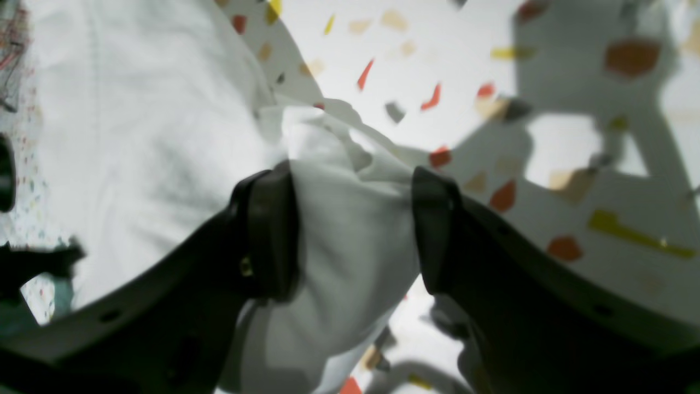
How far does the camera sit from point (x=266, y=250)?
approximately 0.081 m

